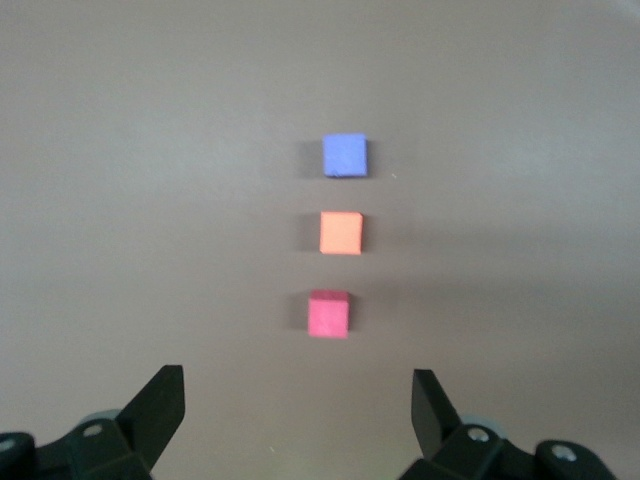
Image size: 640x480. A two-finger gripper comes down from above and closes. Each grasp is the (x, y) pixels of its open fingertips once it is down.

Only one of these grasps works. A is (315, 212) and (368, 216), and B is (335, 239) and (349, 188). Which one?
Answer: A

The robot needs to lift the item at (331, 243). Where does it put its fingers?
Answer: [[315, 231], [366, 231]]

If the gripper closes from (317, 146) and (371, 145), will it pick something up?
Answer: Yes

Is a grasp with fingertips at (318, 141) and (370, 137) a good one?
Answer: Yes

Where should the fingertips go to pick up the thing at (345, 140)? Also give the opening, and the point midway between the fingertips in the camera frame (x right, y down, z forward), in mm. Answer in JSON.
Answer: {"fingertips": [[318, 157], [370, 156]], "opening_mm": 80, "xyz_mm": [33, -135, 598]}

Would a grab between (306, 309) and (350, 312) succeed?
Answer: Yes

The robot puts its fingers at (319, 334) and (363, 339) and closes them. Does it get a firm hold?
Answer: No

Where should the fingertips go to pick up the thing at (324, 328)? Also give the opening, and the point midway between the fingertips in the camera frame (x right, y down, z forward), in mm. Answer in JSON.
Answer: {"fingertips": [[304, 311], [352, 312]], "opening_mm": 78, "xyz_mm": [9, 111, 635]}

